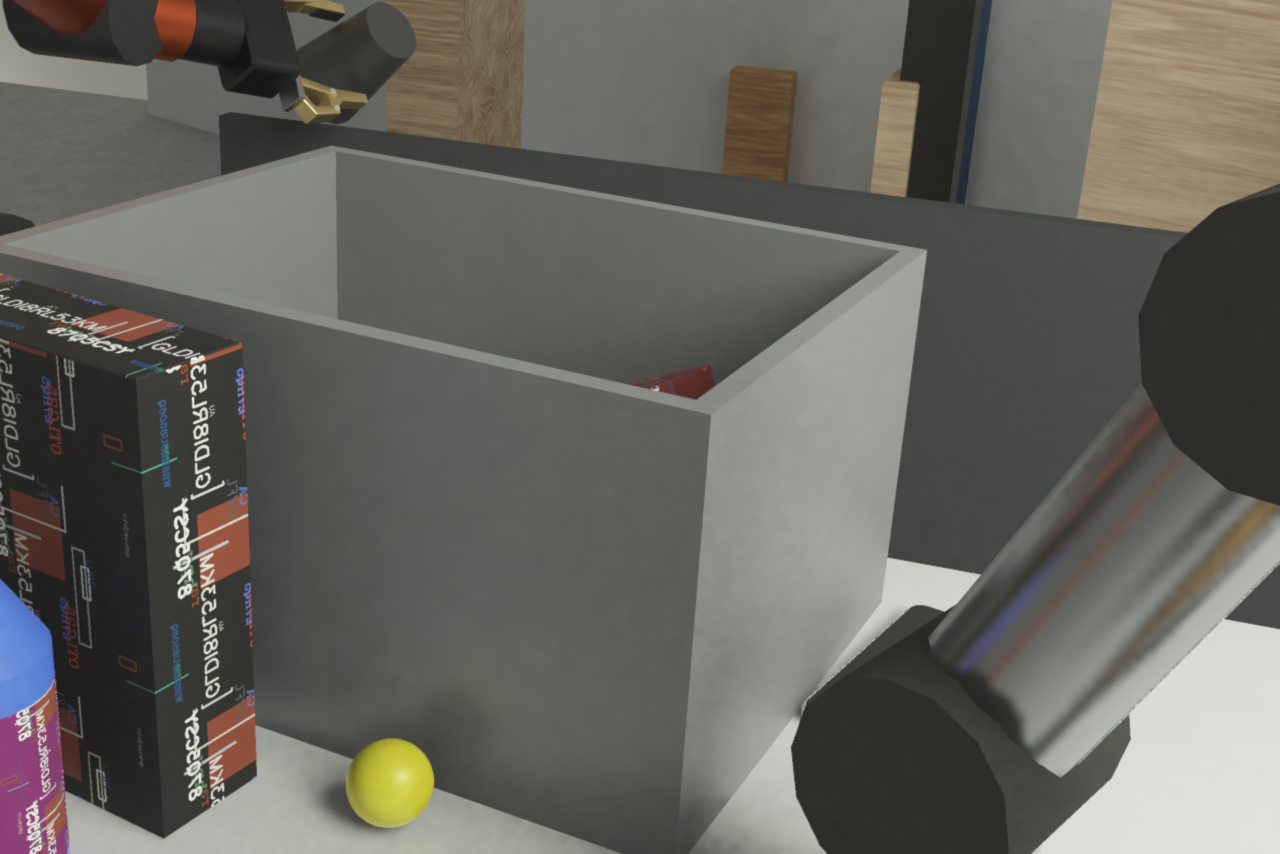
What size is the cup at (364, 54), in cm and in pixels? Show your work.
True size: about 8.9 cm
Edges: (318, 82), (411, 27)
Size in pixels = sqrt((411 - 318)^2 + (82 - 27)^2) = 108 px
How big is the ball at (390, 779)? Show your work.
True size: about 3.9 cm
Edges: (390, 738), (390, 827)
Size in pixels = 827 - 738 = 89 px
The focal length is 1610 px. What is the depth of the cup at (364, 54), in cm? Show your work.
Distance = focal length * true size / size in pixels = 1610 * 8.9 / 108 = 132.7 cm
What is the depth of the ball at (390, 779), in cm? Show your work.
Distance = focal length * true size / size in pixels = 1610 * 3.9 / 89 = 70.6 cm
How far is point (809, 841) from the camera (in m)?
0.748
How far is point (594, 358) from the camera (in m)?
0.996
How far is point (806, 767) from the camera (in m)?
0.599
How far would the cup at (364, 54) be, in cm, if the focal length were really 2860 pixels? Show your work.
Distance = focal length * true size / size in pixels = 2860 * 8.9 / 108 = 235.7 cm
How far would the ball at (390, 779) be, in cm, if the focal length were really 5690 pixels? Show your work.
Distance = focal length * true size / size in pixels = 5690 * 3.9 / 89 = 249.3 cm
